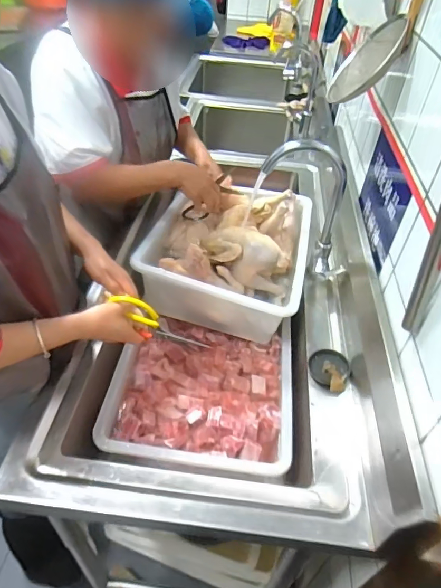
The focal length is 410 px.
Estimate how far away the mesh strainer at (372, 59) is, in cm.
80.6
